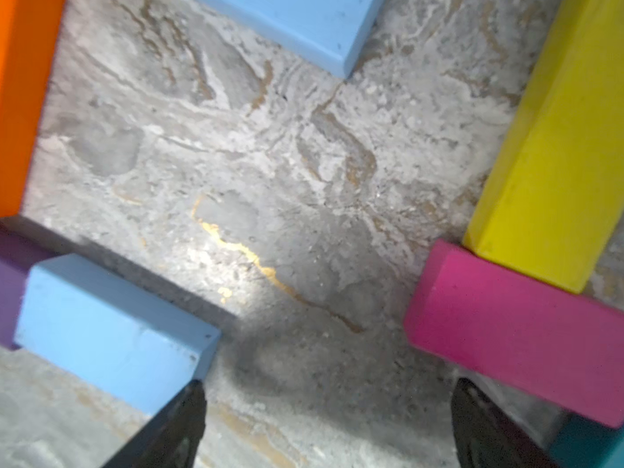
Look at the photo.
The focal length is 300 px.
proximity winner the surface at <357, 262> vs the surface at <548, 209> = The surface at <548, 209>.
the surface at <122, 218> distance to camera = 10.9 cm.
measured depth of the surface at <380, 276> = 9.7 cm.
camera range to the surface at <134, 302> = 10.3 cm.
the surface at <504, 288> depth estimate = 7.7 cm.
Euclidean the surface at <380, 276>–the surface at <548, 209> = 4.9 cm.
